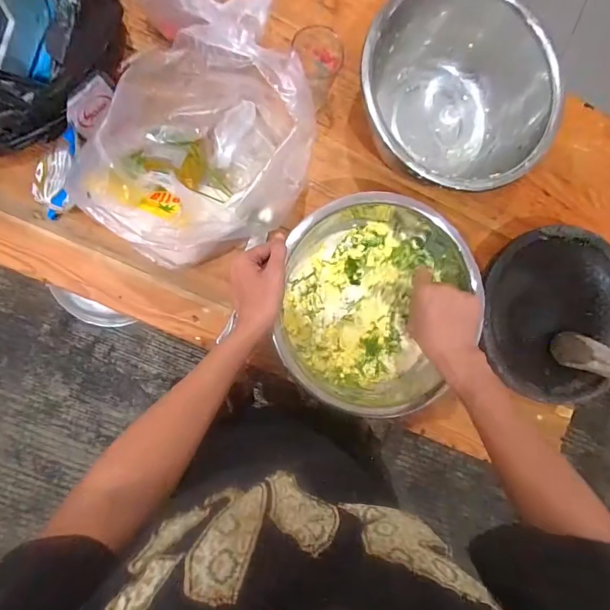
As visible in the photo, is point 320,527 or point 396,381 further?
point 396,381

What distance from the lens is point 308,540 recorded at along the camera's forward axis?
0.737 feet

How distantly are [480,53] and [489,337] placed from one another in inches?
14.83

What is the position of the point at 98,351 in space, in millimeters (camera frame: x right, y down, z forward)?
(-634, 146, 1273)

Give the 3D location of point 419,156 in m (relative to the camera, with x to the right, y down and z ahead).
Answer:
(0.173, -0.222, 0.643)

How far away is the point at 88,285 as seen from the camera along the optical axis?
558 mm

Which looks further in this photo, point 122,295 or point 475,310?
point 122,295

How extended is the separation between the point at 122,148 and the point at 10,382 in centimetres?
107.0

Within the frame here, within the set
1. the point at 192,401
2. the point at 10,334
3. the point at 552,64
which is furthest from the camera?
the point at 10,334

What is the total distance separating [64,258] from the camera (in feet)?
1.811

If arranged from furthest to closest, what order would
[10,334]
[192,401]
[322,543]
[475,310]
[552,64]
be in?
[10,334] > [552,64] > [475,310] > [192,401] > [322,543]

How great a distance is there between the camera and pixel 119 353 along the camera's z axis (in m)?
1.278

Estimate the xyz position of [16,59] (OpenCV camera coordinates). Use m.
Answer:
(-0.327, -0.277, 0.489)

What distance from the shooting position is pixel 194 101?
20.43 inches

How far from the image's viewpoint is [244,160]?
55.1cm

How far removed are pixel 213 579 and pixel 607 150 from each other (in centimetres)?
81.2

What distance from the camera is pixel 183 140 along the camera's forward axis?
1.688ft

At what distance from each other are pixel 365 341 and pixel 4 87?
0.473 m

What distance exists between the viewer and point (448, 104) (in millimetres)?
652

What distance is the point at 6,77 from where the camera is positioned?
378mm

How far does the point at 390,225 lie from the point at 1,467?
131.7 cm

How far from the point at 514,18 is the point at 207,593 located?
0.669m

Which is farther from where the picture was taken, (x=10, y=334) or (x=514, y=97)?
(x=10, y=334)
